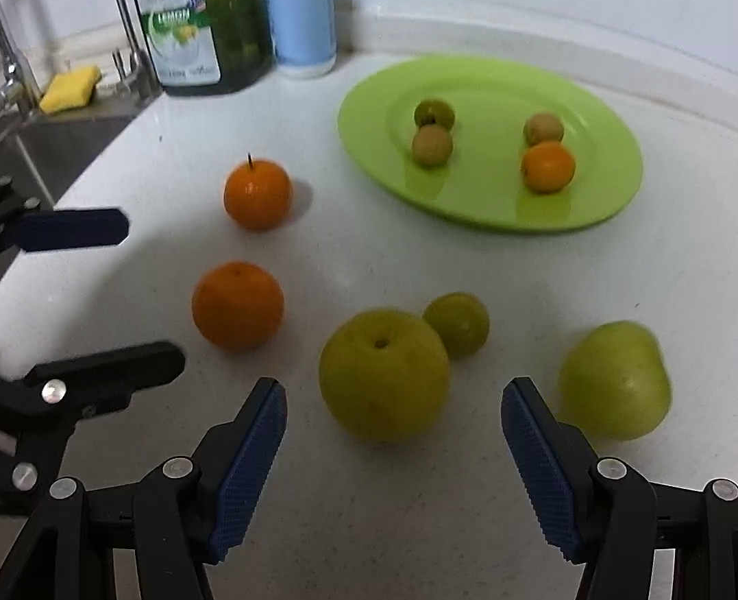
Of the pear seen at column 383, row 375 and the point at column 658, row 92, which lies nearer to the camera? the pear seen at column 383, row 375
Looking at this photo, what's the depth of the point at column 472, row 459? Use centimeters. 16.2 cm
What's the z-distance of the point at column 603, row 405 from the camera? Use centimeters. 13.5 cm
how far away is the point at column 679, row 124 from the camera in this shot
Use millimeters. 310 mm
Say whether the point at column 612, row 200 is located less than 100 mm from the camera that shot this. no
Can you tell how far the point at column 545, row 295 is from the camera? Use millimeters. 206 mm
